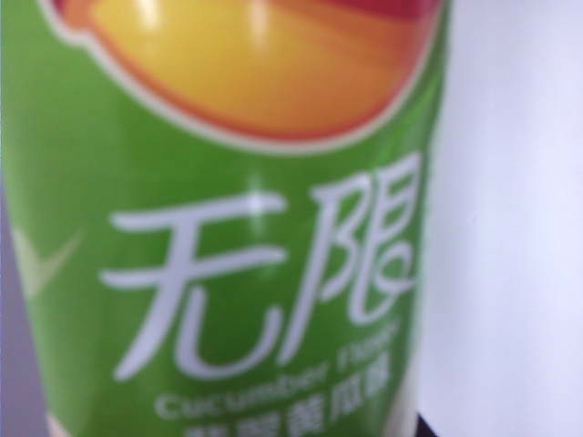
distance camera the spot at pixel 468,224 Approximately 11.1 inches
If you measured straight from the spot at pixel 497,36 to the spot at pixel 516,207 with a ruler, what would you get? Approximately 4.7 inches
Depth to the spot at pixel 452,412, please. Approximately 10.7 inches
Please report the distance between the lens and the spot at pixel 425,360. Approximately 11.1 inches
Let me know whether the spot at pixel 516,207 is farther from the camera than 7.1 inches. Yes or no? Yes
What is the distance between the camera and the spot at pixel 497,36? Approximately 11.4 inches
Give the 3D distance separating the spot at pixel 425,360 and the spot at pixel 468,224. Approximately 3.8 inches
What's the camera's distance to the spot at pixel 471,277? Approximately 10.9 inches
